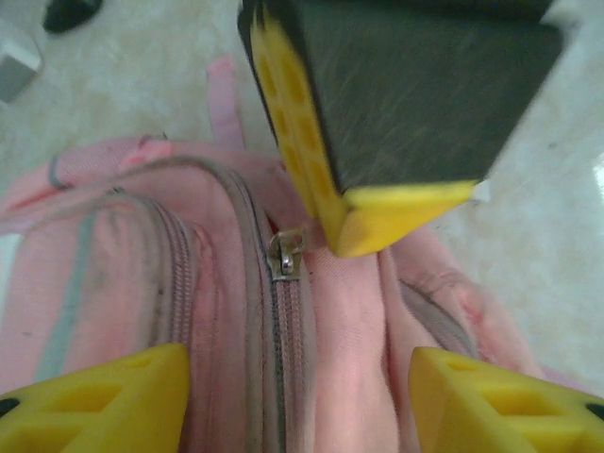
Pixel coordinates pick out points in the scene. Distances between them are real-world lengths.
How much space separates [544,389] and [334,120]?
0.063m

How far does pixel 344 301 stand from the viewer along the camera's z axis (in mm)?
119

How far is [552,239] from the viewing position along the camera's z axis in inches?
7.67

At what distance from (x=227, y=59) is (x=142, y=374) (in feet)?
1.052

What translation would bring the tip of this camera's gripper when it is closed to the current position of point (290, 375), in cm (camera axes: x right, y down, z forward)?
(-0.2, 0.8, 1.4)

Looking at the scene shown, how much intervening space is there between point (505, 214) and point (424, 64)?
0.568ft

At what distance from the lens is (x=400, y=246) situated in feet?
0.576

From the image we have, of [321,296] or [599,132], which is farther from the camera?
[599,132]

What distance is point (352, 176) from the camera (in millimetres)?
72

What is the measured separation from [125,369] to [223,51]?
1.083ft

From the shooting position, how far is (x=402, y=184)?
7.6cm

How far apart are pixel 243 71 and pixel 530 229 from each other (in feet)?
0.831

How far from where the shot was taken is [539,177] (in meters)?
0.206

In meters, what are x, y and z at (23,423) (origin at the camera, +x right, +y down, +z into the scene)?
(-0.044, 0.031, 0.059)

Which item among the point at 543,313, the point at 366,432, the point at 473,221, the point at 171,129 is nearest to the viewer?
the point at 366,432

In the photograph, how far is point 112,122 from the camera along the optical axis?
0.374 metres

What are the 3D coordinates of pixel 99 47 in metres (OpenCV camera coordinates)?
(-0.229, -0.213, 0.429)

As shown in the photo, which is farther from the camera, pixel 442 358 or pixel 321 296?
pixel 321 296

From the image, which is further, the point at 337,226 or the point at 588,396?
the point at 337,226

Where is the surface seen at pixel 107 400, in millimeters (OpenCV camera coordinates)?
(-37, 34, 73)

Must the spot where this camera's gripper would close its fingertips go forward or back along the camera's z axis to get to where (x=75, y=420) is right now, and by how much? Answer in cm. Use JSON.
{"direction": "back", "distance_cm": 3.4}

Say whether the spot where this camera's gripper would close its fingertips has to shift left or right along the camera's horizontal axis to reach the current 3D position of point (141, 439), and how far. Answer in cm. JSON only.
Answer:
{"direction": "left", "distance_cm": 3.0}

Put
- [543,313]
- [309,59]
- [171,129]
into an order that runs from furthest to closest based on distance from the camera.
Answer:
[171,129] → [543,313] → [309,59]

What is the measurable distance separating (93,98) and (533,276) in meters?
0.436

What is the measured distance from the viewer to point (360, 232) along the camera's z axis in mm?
93

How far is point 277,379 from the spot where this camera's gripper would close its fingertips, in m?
0.017

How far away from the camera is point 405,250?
17.4 cm
